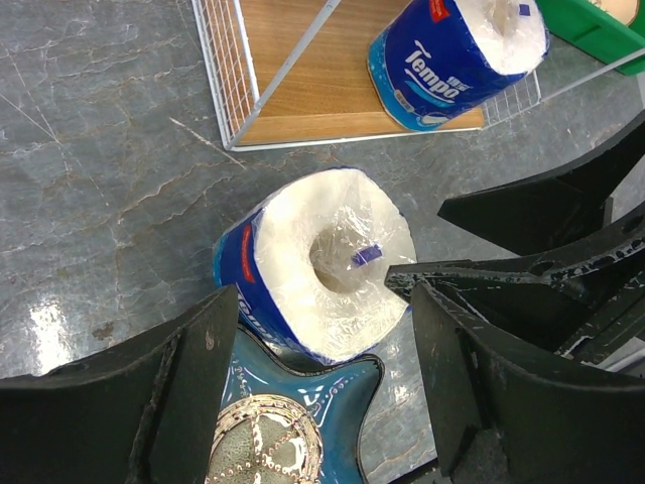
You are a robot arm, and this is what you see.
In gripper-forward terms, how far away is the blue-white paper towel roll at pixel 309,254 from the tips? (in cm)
roughly 5.3cm
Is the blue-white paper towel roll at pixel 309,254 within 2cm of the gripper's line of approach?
no
